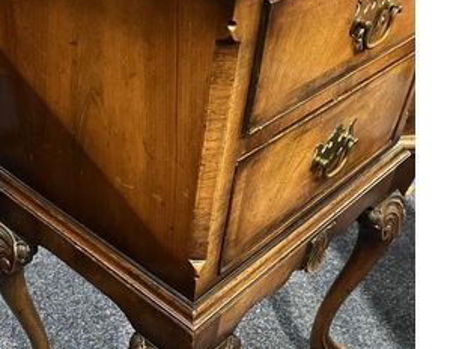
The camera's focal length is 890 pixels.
Q: Who's closer to the camera, the point at (20, 197) or the chest side panel at (98, 78)? Answer in JSON.
A: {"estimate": "chest side panel at (98, 78)"}
Q: Who's closer to the camera, the point at (72, 294) or the point at (136, 215)? Answer in JSON.
A: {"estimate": "point at (136, 215)"}
Q: Distance of the chest side panel at (98, 78) relative to the drawer front at (313, 160) (mm)? A rough figure will do. Answer in JSON.
A: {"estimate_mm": 260}
